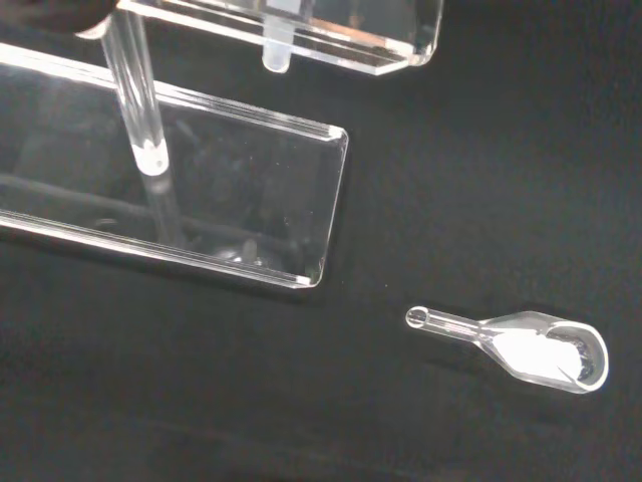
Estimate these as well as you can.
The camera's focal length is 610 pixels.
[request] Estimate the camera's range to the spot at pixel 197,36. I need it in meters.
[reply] It's roughly 0.36 m from the lens.
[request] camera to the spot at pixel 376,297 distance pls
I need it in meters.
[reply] About 0.33 m.
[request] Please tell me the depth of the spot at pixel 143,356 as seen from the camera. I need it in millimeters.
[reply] About 300 mm.
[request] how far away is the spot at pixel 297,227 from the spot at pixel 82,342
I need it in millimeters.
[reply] 122 mm or so.
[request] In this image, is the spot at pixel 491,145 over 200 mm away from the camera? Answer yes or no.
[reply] yes
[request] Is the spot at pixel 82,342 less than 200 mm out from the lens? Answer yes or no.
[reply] no
